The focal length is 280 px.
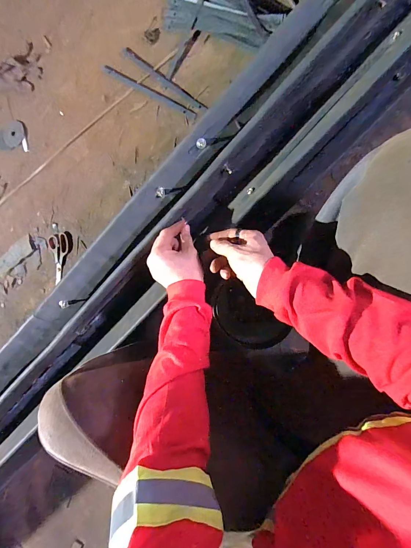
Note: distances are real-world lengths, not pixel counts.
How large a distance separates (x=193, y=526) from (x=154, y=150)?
808 mm

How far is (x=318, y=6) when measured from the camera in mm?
401

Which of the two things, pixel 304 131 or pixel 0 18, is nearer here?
pixel 304 131

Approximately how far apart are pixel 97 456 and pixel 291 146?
51.1 cm

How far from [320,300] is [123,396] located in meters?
0.285

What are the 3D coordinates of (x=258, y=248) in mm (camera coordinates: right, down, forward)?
(68, -33, 353)

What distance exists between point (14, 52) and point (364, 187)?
114.8cm

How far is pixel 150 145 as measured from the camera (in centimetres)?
79.2

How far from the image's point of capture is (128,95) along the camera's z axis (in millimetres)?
800

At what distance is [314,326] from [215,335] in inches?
10.49

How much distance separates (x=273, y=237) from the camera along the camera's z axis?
520 mm

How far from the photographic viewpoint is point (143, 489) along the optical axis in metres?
0.256

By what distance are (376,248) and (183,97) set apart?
0.693 m

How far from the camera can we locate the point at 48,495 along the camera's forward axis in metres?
0.979

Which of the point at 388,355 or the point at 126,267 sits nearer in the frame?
the point at 388,355

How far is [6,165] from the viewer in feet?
3.011

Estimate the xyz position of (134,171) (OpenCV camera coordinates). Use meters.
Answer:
(-0.211, -0.302, 0.814)

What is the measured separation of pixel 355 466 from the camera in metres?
0.243

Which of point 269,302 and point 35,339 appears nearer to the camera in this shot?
point 269,302

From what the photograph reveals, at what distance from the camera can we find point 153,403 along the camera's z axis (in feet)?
1.083

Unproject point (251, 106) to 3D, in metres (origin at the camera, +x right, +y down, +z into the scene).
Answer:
(0.076, -0.275, 0.453)

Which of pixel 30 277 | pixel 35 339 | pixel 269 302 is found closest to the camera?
pixel 269 302

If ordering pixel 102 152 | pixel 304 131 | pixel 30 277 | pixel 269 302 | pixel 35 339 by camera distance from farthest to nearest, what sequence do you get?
pixel 30 277
pixel 102 152
pixel 35 339
pixel 304 131
pixel 269 302
